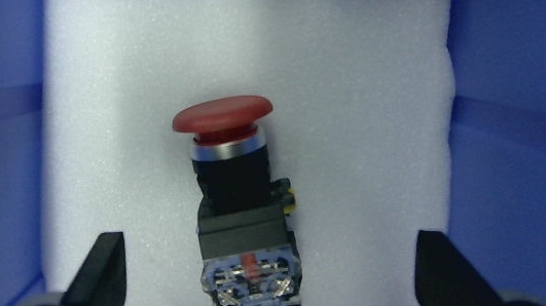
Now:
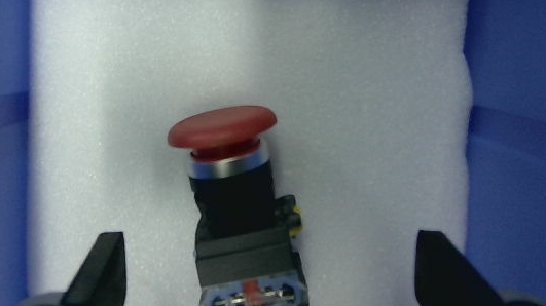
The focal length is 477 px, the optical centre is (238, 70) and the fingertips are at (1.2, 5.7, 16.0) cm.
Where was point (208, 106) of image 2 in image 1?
[209, 96]
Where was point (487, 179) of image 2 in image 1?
[467, 163]
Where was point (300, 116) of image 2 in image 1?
[295, 105]
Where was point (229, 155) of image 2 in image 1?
[229, 139]
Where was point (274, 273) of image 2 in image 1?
[269, 247]
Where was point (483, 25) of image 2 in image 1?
[465, 21]
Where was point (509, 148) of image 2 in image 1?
[489, 135]
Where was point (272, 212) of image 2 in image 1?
[268, 193]
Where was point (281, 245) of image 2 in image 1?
[276, 222]
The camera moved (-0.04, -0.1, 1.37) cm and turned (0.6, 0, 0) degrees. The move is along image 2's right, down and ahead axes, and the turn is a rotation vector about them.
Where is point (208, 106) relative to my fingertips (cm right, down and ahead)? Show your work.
In image 1: (209, 96)
Lens distortion: small
Corrected for the turn = (209, 96) rotated by (-0.6, 0, 0) degrees = (209, 101)
Parallax in y = 101 - 106 = -5 px, too small to triangulate
Estimated depth ~ 18.6 cm
Right of the camera = (x - centre x) * depth / focal length = (208 - 238) * 18.6 / 477 = -1.2 cm
Down from the camera = (y - centre y) * depth / focal length = (106 - 70) * 18.6 / 477 = 1.4 cm
Offset = (right, down, depth) - fingertips = (-1.2, 1.4, 18.6) - (1.2, 5.7, 16.0) = (-2.4, -4.3, 2.6) cm
Between the fingers? no
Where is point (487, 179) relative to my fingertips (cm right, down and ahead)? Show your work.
In image 1: (467, 163)
Lens distortion: small
Corrected for the turn = (467, 163) rotated by (-0.6, 0, 0) degrees = (467, 168)
Parallax in x = 467 - 487 = -20 px
Pixels from centre = 467 - 238 = 229 px
Depth = (focal length * move right - pixels from centre * move ahead) / parallax = (477 * (-0.04) - 229 * 1.37) / (-20) = (-19.08 - 313.73) / (-20) = -332.81 / (-20) = 16.6 cm
Right of the camera = (x - centre x) * depth / focal length = (487 - 238) * 16.6 / 477 = 8.7 cm
Down from the camera = (y - centre y) * depth / focal length = (179 - 70) * 16.6 / 477 = 3.8 cm
Offset = (right, down, depth) - fingertips = (8.7, 3.8, 16.6) - (1.2, 5.7, 16.0) = (7.5, -1.9, 0.6) cm
Between the fingers? no
